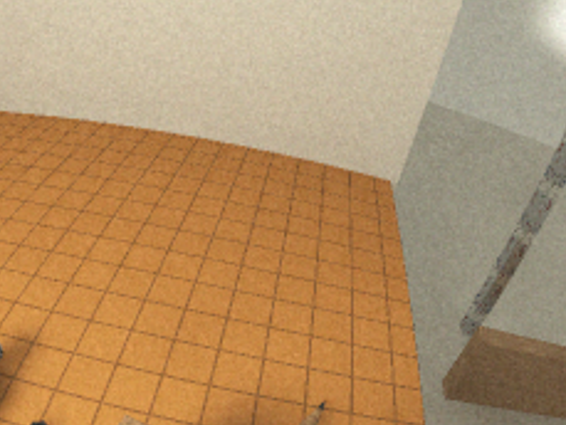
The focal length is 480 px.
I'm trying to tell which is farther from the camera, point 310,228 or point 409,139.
point 409,139
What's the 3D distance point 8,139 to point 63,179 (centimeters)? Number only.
16.1
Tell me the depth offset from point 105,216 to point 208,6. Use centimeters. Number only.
10.1
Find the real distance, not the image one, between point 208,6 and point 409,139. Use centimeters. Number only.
33.3
